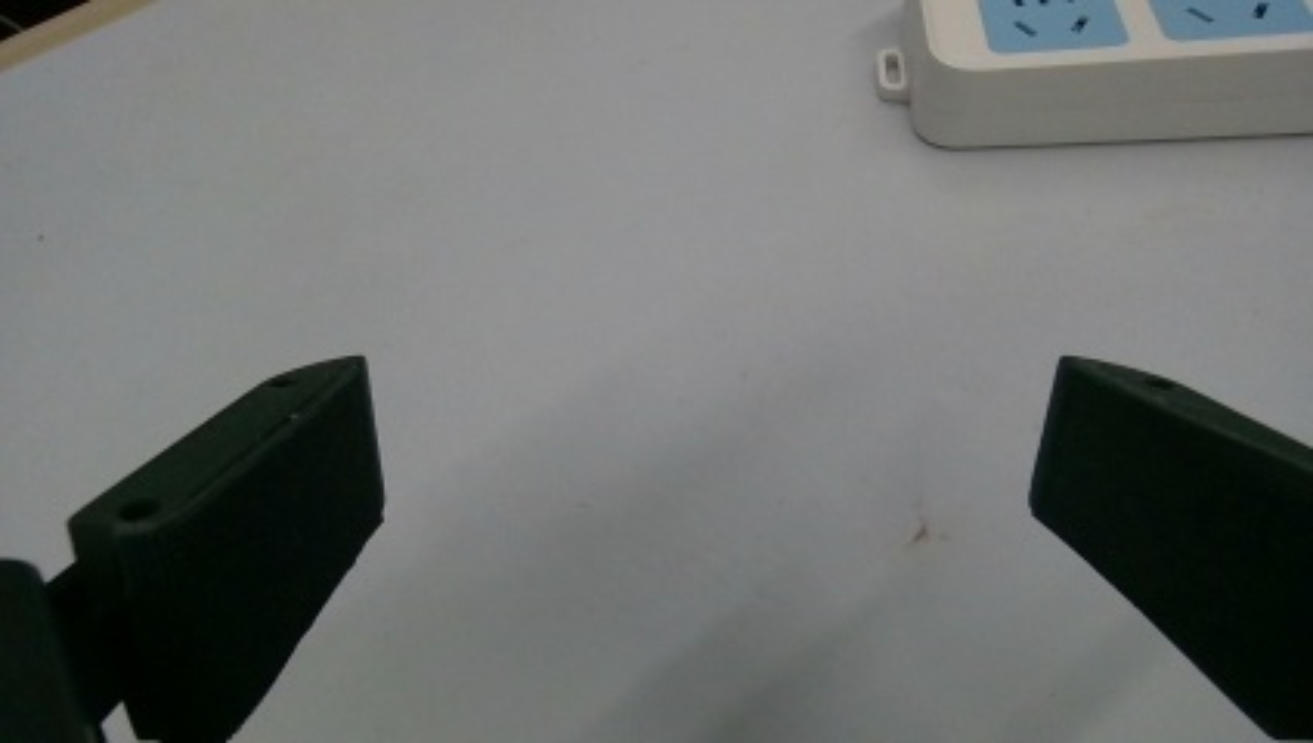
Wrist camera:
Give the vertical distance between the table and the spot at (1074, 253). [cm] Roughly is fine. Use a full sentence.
The spot at (1074, 253) is 0cm above the table.
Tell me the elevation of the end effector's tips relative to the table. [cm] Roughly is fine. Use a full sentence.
To bring its tips level with the table, the hand must descend 6cm.
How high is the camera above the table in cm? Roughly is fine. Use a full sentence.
The lens's height over the table is 15cm.
